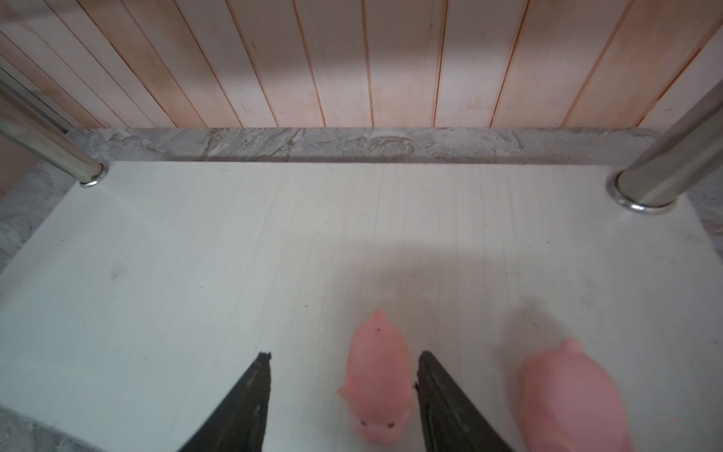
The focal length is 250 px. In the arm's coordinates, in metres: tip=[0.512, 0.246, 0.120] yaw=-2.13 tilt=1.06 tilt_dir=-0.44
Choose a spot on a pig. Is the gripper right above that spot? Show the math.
Pig: at (376, 374)
Spot straight below the gripper: (358, 372)
Gap right in the image ~ 0.009 m
Gap up in the image ~ -0.001 m
Image right, in the arm's axes = (cos(yaw), sin(yaw)) = (cos(-2.13), sin(-2.13)) = (-0.531, -0.848)
Image up, in the arm's axes = (-sin(yaw), cos(yaw)) = (0.848, -0.531)
Move = gap right * image right + gap up * image up = 0.009 * (-0.531, -0.848) + (-0.001) * (0.848, -0.531) = (-0.006, -0.007) m
Target = tip + move = (0.512, 0.246) + (-0.006, -0.007) = (0.506, 0.239) m
Distance to move = sqrt((-0.006)**2 + (-0.007)**2) = 0.009 m
Lined up (within 0.02 m)? 0.009 < 0.02, so yes
